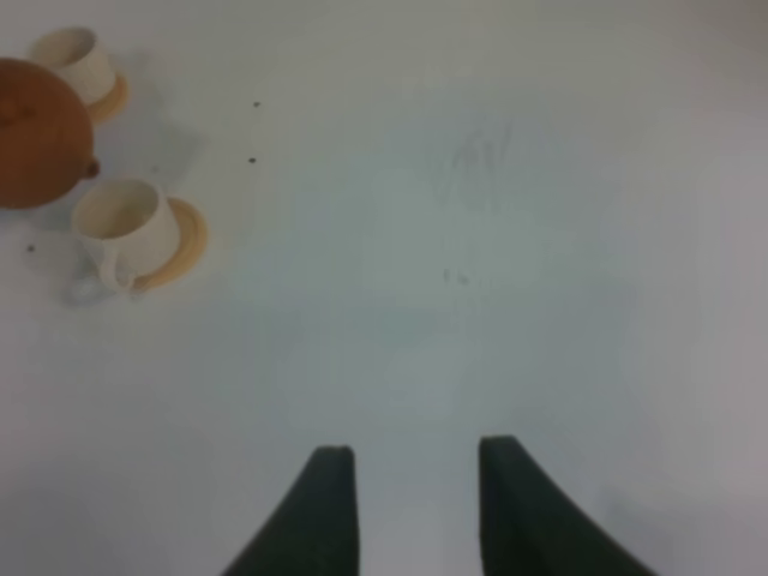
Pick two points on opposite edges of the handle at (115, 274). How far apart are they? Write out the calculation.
Physical size ≈ 2.4 cm
Opposite edges: (103, 257), (129, 293)
Apparent size = √((129 − 103)² + (293 − 257)²) = 44 px
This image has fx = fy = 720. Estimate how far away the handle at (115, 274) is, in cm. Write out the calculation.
Depth = focal length × physical size / apparent size = 720 × 2.4 / 44 = 39.3 cm
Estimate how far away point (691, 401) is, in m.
0.344
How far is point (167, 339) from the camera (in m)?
0.391
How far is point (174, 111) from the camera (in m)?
0.514
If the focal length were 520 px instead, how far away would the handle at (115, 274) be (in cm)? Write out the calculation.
Depth = focal length × physical size / apparent size = 520 × 2.4 / 44 = 28.4 cm
